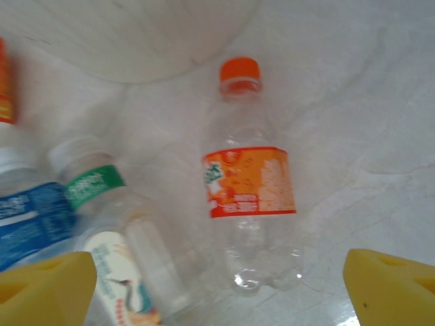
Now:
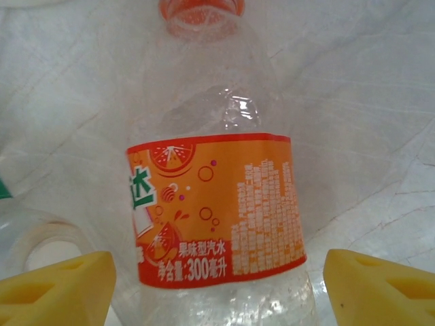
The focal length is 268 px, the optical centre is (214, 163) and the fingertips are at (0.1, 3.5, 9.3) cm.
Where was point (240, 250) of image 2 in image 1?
[262, 199]
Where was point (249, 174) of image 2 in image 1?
[267, 164]
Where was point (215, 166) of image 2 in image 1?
[251, 160]
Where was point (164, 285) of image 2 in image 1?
[227, 214]
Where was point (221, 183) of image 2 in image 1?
[254, 168]
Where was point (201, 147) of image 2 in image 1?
[244, 152]
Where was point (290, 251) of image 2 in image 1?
[287, 204]
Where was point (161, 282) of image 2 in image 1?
[226, 213]
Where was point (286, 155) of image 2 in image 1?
[284, 159]
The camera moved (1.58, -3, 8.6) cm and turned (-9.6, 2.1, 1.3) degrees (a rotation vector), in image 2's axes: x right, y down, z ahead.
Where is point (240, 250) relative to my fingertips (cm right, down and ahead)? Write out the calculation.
Match in image 1: (262, 199)
Lens distortion: small
Corrected for the turn = (262, 199) rotated by (9.6, -2.1, -1.3) degrees = (252, 153)
Parallax in y = 153 - 250 = -97 px
Pixels from centre = 153 - 163 = -10 px
Depth = (focal length * move down - pixels from centre * move ahead) / parallax = (268 * (-3) - (-10) * 8.6) / (-97) = (-804 - (-86)) / (-97) = -718 / (-97) = 7.4 cm
Right of the camera = (x - centre x) * depth / focal length = (240 - 214) * 7.4 / 268 = 0.7 cm
Down from the camera = (y - centre y) * depth / focal length = (250 - 163) * 7.4 / 268 = 2.4 cm
Offset = (right, down, depth) - fingertips = (0.7, 2.4, 7.4) - (0.1, 3.5, 9.3) = (0.6, -1.1, -1.9) cm
Would the fingertips close on that exact spot? maybe
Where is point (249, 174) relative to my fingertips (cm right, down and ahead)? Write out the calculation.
Match in image 1: (267, 164)
Lens distortion: small
Corrected for the turn = (267, 164) rotated by (9.6, -2.1, -1.3) degrees = (257, 118)
Parallax in y = 118 - 174 = -56 px
Pixels from centre = 118 - 163 = -45 px
Depth = (focal length * move down - pixels from centre * move ahead) / parallax = (268 * (-3) - (-45) * 8.6) / (-56) = (-804 - (-387)) / (-56) = -417 / (-56) = 7.4 cm
Right of the camera = (x - centre x) * depth / focal length = (249 - 214) * 7.4 / 268 = 1.0 cm
Down from the camera = (y - centre y) * depth / focal length = (174 - 163) * 7.4 / 268 = 0.3 cm
Offset = (right, down, depth) - fingertips = (1.0, 0.3, 7.4) - (0.1, 3.5, 9.3) = (0.9, -3.2, -1.9) cm
Would the fingertips close on that exact spot? no
